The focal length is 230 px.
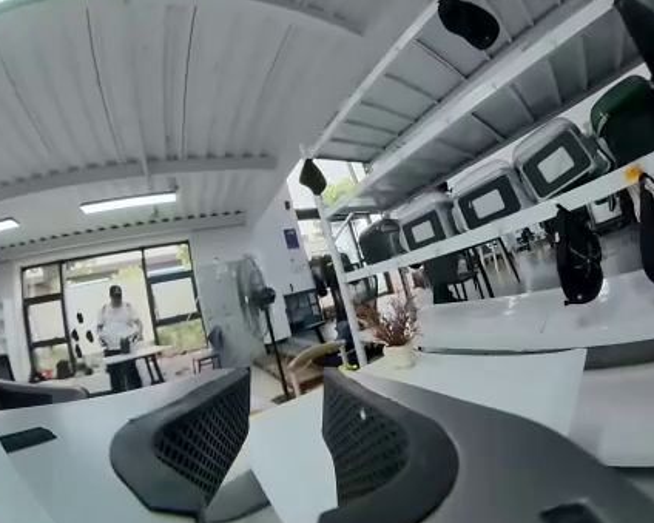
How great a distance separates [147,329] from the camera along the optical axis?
3.304 m

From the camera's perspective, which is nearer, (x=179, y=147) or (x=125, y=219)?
(x=179, y=147)

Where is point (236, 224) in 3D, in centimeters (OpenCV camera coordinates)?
(-181.5, -76.0, 443.7)

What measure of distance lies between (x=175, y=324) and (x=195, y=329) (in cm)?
38.6

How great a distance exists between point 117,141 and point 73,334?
11.922 feet

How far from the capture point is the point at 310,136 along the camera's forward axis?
9.182ft

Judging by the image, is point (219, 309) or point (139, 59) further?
point (219, 309)

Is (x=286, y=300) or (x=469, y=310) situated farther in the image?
(x=286, y=300)

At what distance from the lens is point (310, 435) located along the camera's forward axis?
0.468 m

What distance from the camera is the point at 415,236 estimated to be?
1.161 metres

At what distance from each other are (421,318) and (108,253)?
16.463ft

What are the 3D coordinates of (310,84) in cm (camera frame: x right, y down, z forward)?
(-10.3, -176.4, 198.2)

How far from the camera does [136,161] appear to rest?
2.009 m

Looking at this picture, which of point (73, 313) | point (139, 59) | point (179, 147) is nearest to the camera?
point (139, 59)

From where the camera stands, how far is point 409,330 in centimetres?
74.3

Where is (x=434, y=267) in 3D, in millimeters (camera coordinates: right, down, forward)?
(1119, 65, 2386)

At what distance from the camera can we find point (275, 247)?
479.6 cm

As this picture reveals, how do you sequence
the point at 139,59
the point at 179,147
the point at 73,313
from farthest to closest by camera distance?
1. the point at 73,313
2. the point at 179,147
3. the point at 139,59

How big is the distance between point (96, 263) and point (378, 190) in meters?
4.887

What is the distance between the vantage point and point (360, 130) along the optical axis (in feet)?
4.531

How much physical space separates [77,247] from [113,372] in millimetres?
2448

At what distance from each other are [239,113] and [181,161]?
37.72 inches

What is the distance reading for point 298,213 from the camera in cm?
557.2
